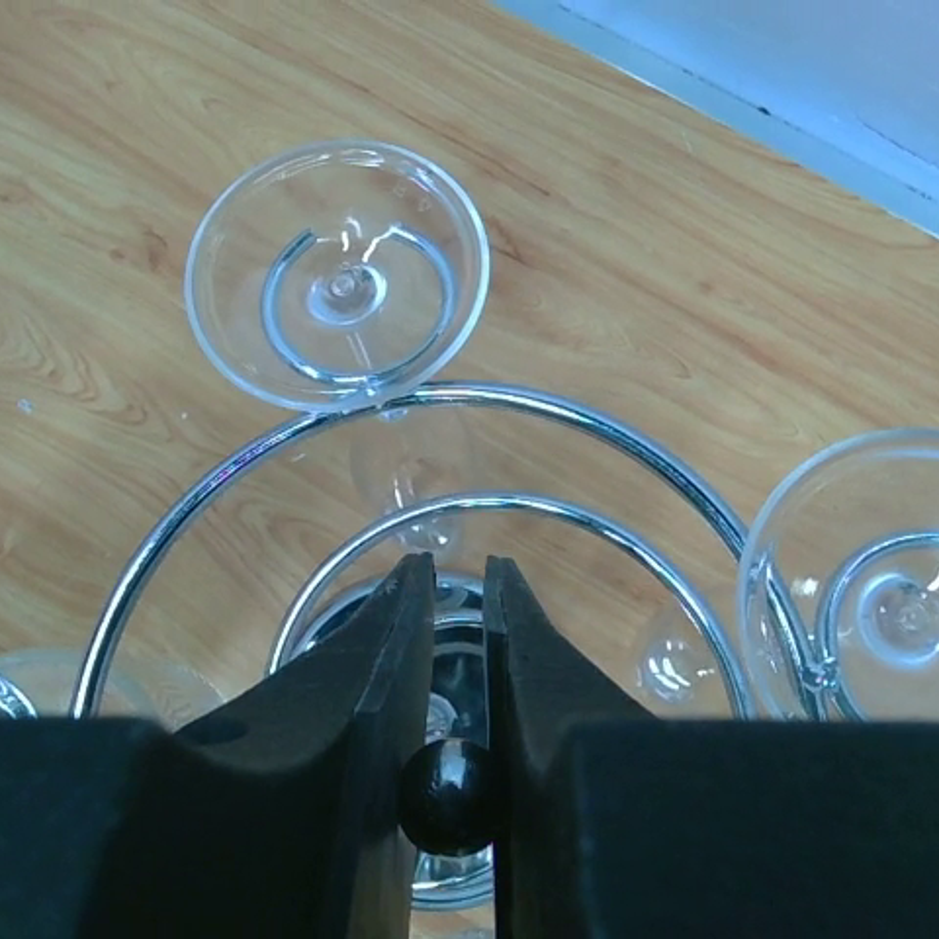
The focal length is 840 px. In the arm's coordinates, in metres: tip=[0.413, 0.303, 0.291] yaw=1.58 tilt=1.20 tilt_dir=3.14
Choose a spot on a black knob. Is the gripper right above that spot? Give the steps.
Black knob: at (435, 773)
Going straight down, the gripper lands at: (465, 685)
Error right in the image ≈ -0.001 m
Error up in the image ≈ -0.033 m
Image right, in the arm's axes = (cos(yaw), sin(yaw)) = (cos(1.58), sin(1.58)) = (-0.009, 1.000)
Image up, in the arm's axes = (-sin(yaw), cos(yaw)) = (-1.000, -0.009)
Move = error right × image right + error up × image up = -0.001 × (-0.009, 1.000) + (-0.033) × (-1.000, -0.009) = (0.033, -0.001) m
Target = tip + move = (0.413, 0.303) + (0.033, -0.001) = (0.446, 0.302) m
Distance to move = √(0.033² + (-0.001)²) = 0.033 m
Lined up (within 0.02 m)? 0.033 ≥ 0.02, so no
